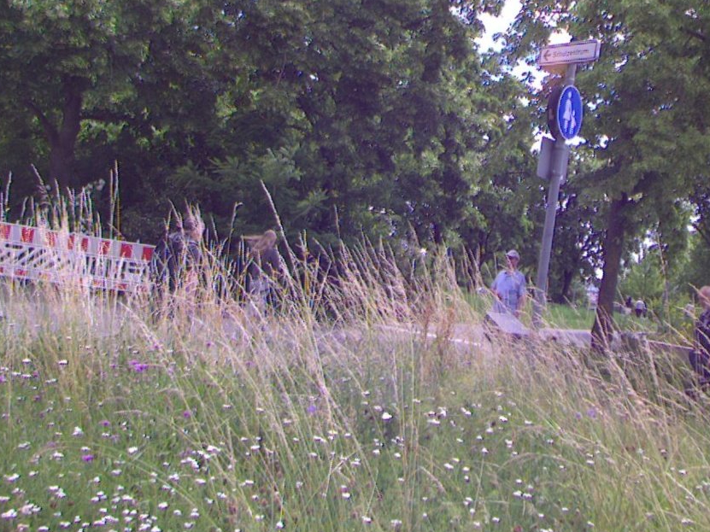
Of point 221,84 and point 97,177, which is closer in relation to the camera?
point 221,84

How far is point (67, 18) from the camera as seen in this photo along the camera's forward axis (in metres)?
15.2

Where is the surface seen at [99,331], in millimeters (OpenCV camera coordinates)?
(-1393, 347, 4793)

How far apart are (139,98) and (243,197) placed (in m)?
3.32

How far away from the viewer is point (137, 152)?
2209 centimetres

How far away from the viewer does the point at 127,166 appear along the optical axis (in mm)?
20042

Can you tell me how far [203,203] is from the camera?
2019 cm

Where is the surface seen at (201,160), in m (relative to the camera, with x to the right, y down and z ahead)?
(-3.23, -2.17, 18.34)

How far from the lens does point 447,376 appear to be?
5.25m

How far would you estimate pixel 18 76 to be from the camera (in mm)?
16442

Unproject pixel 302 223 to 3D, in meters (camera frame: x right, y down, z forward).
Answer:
(-1.04, -0.83, 17.12)

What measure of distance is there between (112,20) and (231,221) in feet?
13.8

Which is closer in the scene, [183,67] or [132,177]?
[183,67]

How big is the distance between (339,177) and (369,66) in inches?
97.0

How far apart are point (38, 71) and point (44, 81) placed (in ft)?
0.96

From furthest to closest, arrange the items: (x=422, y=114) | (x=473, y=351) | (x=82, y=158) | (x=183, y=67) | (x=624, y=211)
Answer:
1. (x=82, y=158)
2. (x=422, y=114)
3. (x=183, y=67)
4. (x=624, y=211)
5. (x=473, y=351)

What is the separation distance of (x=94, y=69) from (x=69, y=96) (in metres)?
3.47

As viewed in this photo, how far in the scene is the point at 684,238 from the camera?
17.1m

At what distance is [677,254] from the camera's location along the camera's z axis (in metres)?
17.3

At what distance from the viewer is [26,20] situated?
1665cm

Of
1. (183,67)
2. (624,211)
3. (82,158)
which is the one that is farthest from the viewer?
(82,158)

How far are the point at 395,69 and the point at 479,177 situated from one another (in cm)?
312
